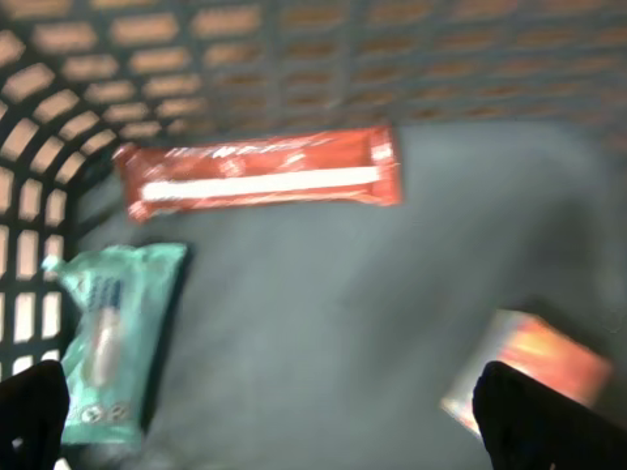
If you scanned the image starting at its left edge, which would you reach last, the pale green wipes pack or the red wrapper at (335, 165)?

The red wrapper.

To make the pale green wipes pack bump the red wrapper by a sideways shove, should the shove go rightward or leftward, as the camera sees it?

Rightward.

